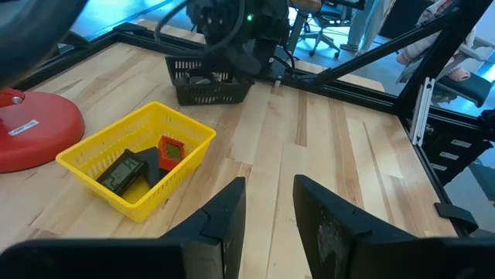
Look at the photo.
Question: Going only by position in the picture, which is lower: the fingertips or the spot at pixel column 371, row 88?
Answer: the fingertips

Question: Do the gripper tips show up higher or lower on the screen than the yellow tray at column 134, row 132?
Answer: lower

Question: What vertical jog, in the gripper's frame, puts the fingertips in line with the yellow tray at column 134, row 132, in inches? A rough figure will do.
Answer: 2 in down

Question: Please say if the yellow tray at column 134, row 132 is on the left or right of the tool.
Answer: left

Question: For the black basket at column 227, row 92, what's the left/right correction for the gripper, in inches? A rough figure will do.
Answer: 2 in left

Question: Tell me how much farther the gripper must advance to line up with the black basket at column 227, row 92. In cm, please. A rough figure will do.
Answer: 39 cm

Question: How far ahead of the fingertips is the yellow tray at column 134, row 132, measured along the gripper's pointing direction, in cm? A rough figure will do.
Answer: 24 cm

